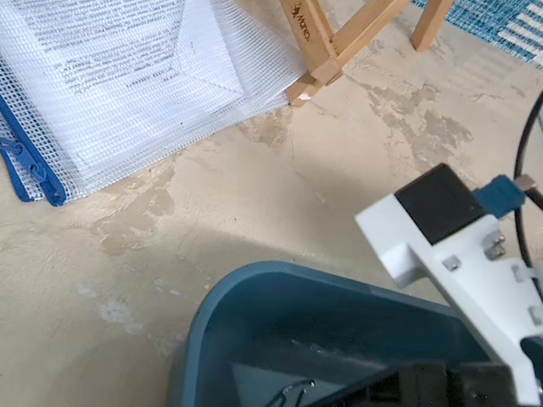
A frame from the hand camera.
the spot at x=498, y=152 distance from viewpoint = 491 mm.
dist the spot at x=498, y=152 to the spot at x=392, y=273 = 360 mm.
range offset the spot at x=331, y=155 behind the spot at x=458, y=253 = 183 mm.
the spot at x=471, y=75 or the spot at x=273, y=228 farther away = The spot at x=471, y=75.
